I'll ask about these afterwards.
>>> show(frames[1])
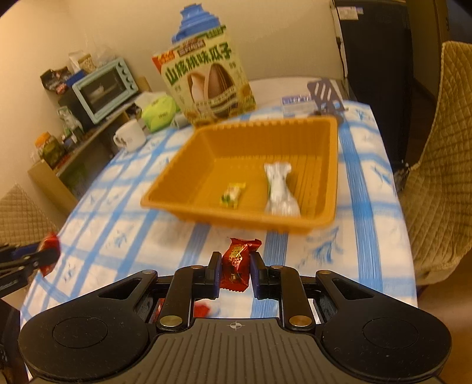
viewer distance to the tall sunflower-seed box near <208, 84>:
0.493 m
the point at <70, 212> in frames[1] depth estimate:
0.997 m
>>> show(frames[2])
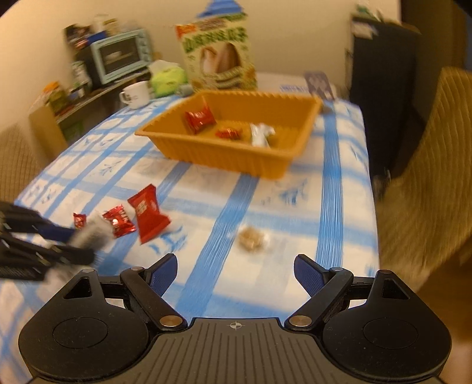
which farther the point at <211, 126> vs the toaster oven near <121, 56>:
the toaster oven near <121, 56>
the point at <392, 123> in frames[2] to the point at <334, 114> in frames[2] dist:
0.549 m
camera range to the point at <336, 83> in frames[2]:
1.001 m
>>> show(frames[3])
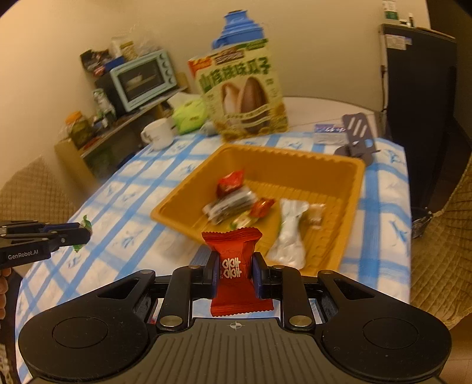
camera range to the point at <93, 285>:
0.326 m
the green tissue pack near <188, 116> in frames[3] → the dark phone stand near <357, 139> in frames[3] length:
0.543 m
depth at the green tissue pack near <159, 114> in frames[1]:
0.675 m
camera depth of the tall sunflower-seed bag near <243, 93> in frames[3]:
0.485 m
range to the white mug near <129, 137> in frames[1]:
0.620 m
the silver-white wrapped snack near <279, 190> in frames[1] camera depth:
0.301 m
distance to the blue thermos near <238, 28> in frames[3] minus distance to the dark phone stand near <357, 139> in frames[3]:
0.099 m
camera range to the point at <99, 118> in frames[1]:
1.052 m
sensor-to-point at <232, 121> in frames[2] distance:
0.451 m
